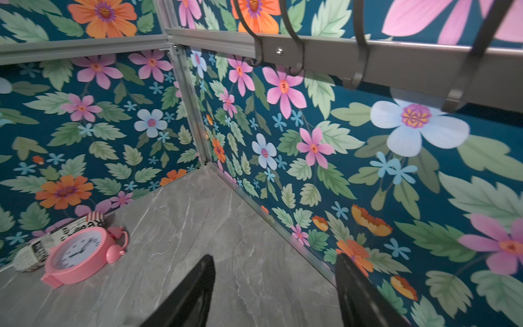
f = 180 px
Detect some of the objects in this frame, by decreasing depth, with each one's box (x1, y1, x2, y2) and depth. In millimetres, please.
1. pink alarm clock: [41, 227, 129, 288], 412 mm
2. metal hook rack: [233, 0, 263, 67], 256 mm

